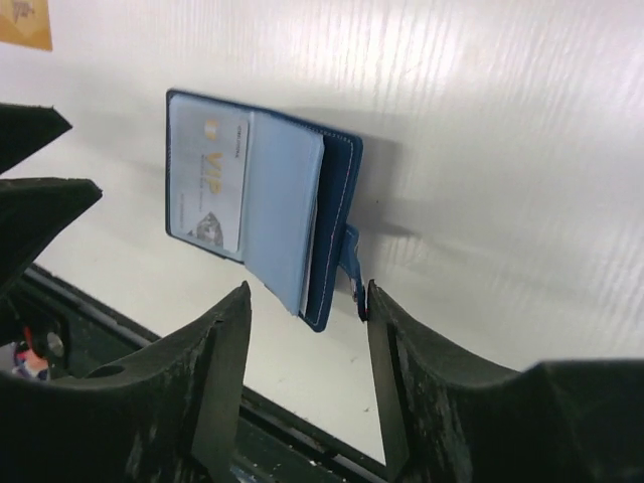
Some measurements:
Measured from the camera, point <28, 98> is 0.34 metres away.
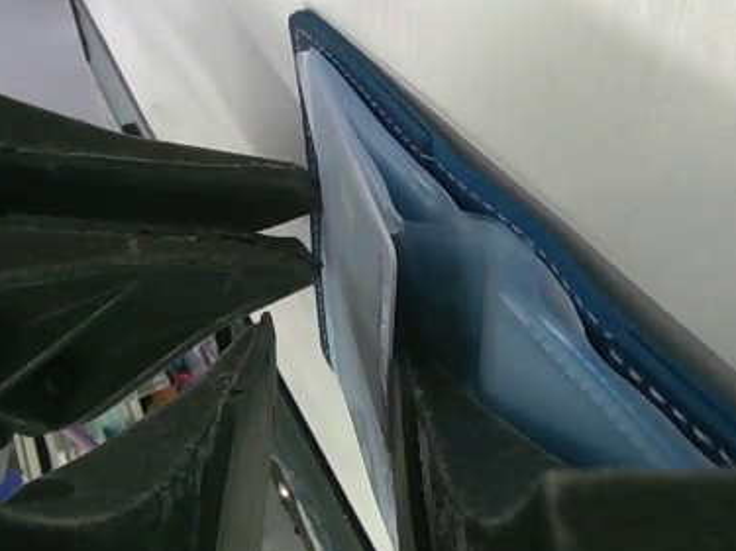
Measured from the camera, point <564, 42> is 0.08 metres away.
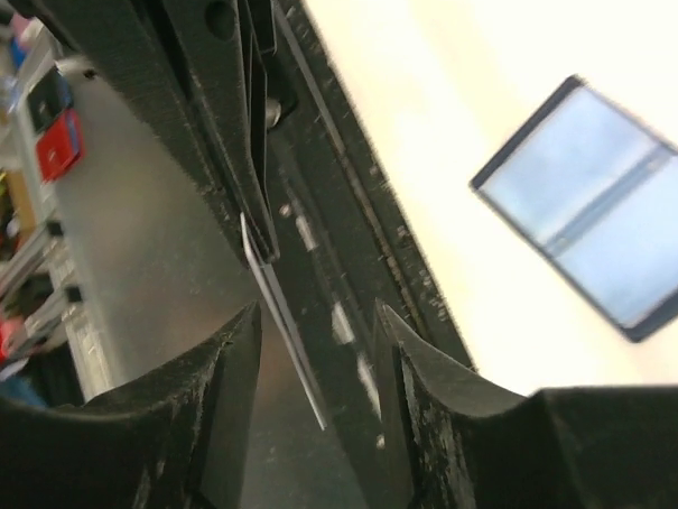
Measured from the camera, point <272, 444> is 0.48 metres away.
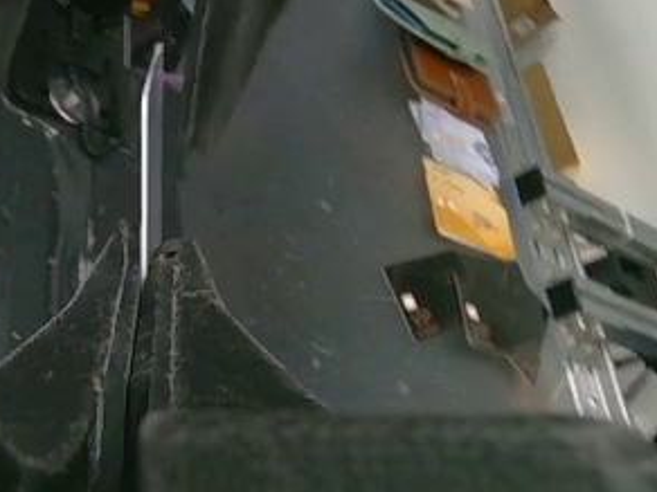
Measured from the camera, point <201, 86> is 0.14 metres away.
